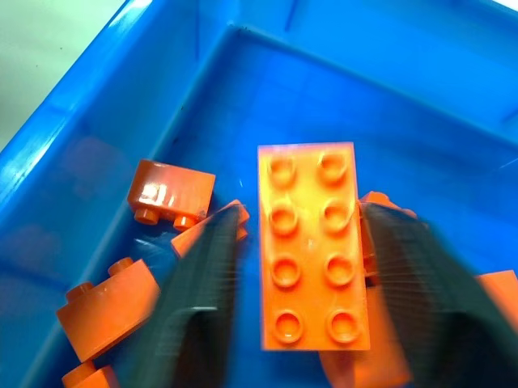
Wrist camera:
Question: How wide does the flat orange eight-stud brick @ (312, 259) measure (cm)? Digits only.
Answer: 3.0

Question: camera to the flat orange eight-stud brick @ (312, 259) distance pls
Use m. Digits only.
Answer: 0.095

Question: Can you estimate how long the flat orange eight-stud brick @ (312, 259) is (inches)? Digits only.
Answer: 2.5

